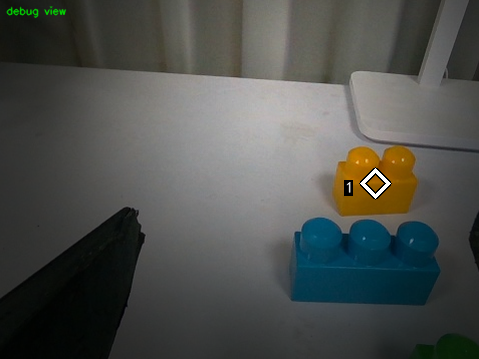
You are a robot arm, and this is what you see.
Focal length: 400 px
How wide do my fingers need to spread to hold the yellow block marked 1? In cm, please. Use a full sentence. The yellow block marked 1 is roughly 7.0 centimetres across.
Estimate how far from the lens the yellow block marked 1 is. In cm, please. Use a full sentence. Along the camera's viewing axis, the yellow block marked 1 is 33.9 centimetres out.
